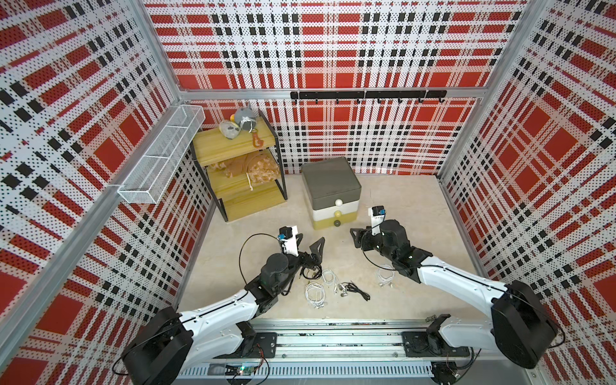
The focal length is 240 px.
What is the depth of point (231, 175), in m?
0.903
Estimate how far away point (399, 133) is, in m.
1.105
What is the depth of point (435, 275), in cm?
55.6
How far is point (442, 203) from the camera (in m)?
1.139
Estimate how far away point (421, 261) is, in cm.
60.2
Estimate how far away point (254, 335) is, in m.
0.680
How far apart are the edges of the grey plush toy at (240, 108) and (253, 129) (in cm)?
8.9
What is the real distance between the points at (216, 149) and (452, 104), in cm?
95.1
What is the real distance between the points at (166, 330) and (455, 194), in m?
1.241
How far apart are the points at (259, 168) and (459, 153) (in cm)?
92.3
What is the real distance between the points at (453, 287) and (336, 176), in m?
0.562
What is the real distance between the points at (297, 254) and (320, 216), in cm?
27.5
